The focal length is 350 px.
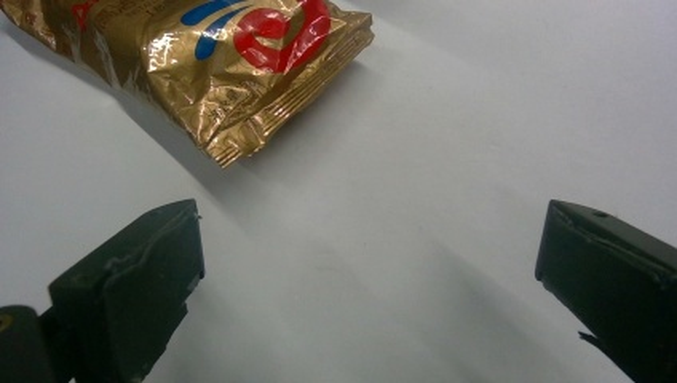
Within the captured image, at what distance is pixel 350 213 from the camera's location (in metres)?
0.136

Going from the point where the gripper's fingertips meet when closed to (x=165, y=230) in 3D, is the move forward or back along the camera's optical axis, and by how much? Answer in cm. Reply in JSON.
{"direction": "back", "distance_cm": 4.1}

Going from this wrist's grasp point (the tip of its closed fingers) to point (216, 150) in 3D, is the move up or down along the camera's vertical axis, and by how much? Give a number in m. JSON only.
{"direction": "up", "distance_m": 0.020}

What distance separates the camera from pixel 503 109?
0.518ft

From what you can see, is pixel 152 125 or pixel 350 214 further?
pixel 152 125

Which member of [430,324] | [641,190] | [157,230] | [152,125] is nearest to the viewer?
[157,230]

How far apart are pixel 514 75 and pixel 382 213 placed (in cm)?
9.9

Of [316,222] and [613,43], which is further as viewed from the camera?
[613,43]

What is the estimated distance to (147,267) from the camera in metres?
0.065

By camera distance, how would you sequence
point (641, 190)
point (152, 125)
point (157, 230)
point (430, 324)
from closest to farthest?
1. point (157, 230)
2. point (430, 324)
3. point (641, 190)
4. point (152, 125)

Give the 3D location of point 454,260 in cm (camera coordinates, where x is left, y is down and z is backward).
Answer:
(-4.2, 2.5, -12.6)

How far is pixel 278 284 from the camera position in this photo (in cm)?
12.4

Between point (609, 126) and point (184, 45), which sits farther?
point (609, 126)

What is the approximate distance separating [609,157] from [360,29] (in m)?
0.118

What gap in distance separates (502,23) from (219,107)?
0.157 m

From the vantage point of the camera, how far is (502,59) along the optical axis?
17.2 centimetres

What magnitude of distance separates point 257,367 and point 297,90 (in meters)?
0.097

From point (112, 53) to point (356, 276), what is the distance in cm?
13.2

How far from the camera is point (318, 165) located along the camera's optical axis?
0.483 feet

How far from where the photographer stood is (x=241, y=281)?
0.125 m

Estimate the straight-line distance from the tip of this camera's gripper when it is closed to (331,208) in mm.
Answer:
28

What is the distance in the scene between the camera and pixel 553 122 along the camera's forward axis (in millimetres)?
154

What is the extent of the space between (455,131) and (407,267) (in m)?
0.066

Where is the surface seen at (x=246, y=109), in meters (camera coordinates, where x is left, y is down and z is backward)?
(0.032, -0.029, -0.122)

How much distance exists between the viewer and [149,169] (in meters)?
0.148

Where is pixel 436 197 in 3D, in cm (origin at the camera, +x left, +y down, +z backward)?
(-3.9, 0.2, -13.9)

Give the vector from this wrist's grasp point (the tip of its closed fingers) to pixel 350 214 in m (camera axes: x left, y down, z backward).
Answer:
(0.004, 0.003, -0.024)
